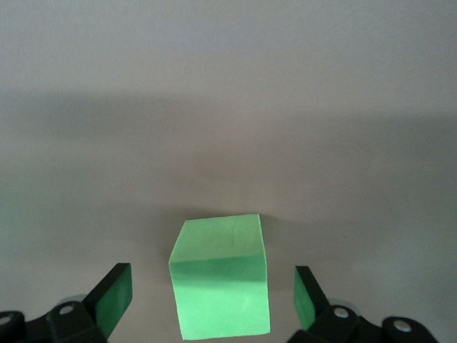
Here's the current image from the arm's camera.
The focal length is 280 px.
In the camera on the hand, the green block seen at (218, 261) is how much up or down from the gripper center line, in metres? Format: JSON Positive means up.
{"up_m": 0.012}

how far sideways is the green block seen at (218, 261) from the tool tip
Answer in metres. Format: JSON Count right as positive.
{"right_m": 0.003}

